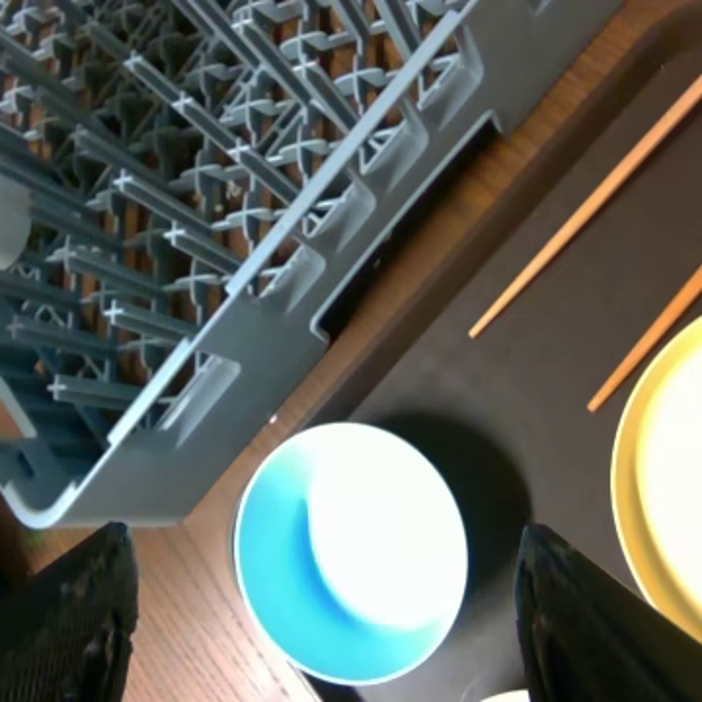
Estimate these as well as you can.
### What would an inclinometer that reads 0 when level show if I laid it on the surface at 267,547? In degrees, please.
70°

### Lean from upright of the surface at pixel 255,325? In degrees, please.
4°

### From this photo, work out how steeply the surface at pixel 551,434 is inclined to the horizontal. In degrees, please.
0°

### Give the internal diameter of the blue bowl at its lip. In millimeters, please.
108 millimetres

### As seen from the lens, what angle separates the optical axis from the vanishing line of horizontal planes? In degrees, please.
66°

